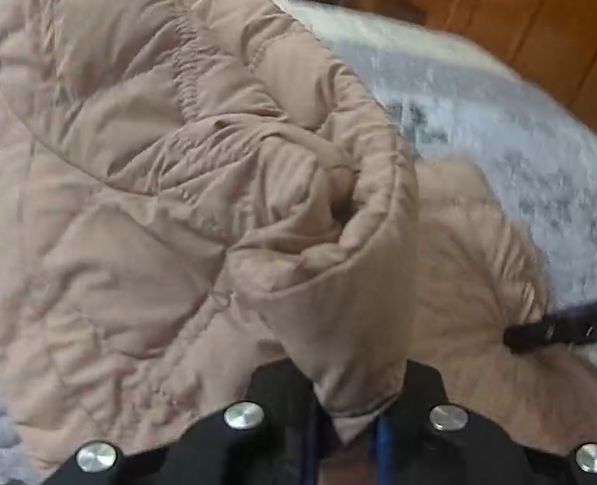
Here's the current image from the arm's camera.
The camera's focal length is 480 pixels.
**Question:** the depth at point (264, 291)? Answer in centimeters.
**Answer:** roughly 8.9 cm

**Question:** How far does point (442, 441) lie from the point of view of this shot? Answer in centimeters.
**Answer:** roughly 7.9 cm

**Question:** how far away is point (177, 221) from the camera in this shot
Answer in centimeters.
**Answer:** roughly 14.5 cm

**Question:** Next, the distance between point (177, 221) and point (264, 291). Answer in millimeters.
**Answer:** roughly 65 mm

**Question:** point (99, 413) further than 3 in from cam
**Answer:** yes

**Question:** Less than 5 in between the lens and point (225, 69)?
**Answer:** no

